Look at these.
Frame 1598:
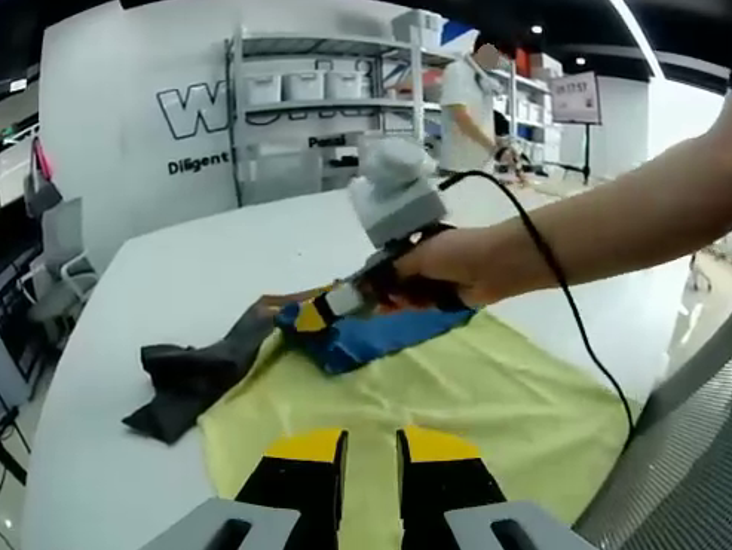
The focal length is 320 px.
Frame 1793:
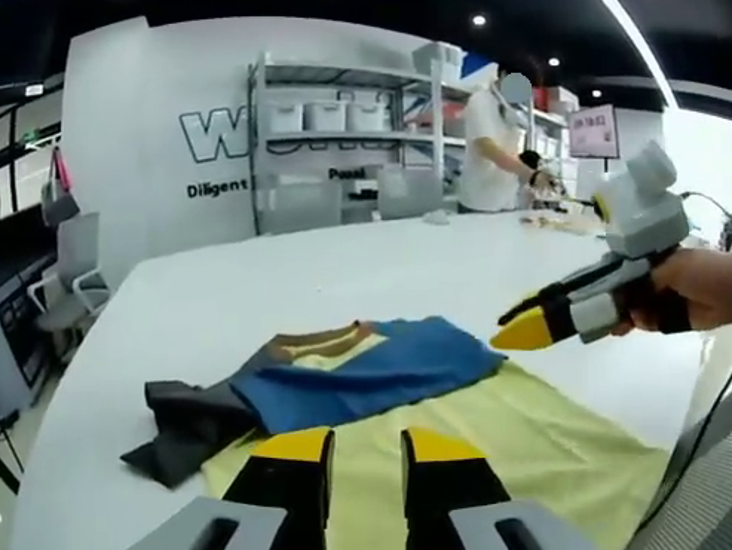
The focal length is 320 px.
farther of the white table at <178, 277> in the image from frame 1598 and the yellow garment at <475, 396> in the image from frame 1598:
The white table
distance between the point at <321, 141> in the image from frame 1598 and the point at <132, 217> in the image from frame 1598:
1.83m
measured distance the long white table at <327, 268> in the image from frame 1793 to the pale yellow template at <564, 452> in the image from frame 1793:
0.60m
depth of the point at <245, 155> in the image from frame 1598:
1.92m
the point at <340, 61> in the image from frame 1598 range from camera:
2.56m
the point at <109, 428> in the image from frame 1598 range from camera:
0.21m
